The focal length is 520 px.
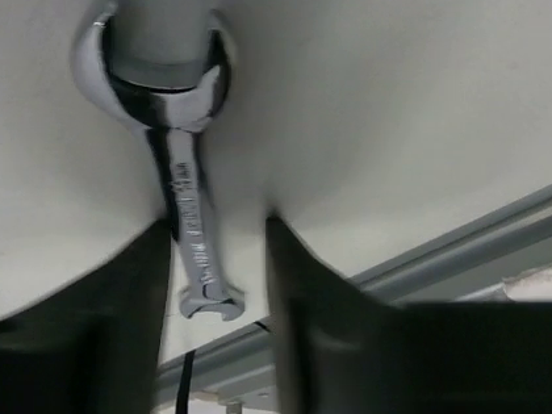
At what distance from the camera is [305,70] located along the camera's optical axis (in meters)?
0.098

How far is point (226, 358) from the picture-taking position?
0.272 metres

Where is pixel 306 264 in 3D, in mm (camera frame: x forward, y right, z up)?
(105, 6, -11)

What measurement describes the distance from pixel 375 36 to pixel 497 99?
0.113 feet

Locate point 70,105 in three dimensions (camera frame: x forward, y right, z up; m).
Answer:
(0.100, -0.042, 0.020)

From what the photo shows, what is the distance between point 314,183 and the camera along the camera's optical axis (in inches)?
5.23

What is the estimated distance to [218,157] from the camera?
11.8 cm

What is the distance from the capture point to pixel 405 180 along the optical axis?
13.5 centimetres

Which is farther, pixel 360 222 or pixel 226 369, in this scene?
pixel 226 369

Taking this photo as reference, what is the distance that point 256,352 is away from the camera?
264 millimetres

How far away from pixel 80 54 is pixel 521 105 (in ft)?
0.297

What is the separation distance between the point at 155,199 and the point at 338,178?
4.7 cm

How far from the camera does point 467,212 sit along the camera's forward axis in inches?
6.01

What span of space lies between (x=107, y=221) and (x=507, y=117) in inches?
4.13

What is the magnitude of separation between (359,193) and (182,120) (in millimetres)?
58

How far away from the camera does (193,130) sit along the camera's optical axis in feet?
0.339

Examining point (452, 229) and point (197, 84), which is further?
point (452, 229)

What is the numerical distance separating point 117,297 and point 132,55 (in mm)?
43

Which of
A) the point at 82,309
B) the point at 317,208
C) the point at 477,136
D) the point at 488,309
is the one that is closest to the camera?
the point at 488,309

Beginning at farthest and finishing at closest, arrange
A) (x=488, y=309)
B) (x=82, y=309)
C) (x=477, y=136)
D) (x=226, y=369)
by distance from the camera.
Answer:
(x=226, y=369) > (x=477, y=136) > (x=82, y=309) > (x=488, y=309)

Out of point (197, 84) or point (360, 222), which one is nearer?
point (197, 84)

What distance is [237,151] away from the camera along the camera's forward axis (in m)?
0.118

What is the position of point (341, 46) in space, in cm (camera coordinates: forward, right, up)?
(9.3, 1.2, 2.9)
